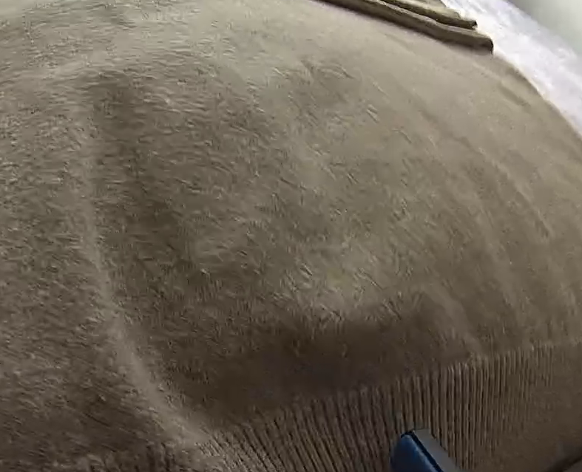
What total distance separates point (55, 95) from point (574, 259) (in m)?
0.21

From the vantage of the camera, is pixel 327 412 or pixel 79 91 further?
pixel 79 91

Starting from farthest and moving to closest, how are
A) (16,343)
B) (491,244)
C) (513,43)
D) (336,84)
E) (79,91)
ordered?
(513,43)
(336,84)
(491,244)
(79,91)
(16,343)

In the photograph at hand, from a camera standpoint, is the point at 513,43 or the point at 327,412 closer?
the point at 327,412

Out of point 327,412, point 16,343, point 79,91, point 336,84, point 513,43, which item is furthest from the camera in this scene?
point 513,43

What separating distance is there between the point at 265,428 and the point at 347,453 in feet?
0.07

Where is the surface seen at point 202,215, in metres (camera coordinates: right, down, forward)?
(-0.021, -0.005, 0.111)

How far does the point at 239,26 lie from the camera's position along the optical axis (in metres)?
0.20

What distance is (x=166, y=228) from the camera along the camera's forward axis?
0.11 metres

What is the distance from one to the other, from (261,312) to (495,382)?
0.08 meters

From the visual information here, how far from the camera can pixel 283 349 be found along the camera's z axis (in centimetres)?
10.1

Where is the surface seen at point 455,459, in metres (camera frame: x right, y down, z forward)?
(0.049, 0.060, 0.113)

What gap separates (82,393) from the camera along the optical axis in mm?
75

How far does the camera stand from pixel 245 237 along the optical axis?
0.368 ft

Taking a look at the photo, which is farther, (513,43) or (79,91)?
(513,43)

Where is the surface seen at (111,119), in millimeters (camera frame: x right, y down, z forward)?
(-49, -34, 120)

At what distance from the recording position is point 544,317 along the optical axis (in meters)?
0.15

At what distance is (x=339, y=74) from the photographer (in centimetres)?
19.2

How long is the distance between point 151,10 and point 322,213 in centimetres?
12.9

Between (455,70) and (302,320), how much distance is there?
254mm

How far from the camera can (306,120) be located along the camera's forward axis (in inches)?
6.11

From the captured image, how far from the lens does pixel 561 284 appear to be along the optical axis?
16.3cm
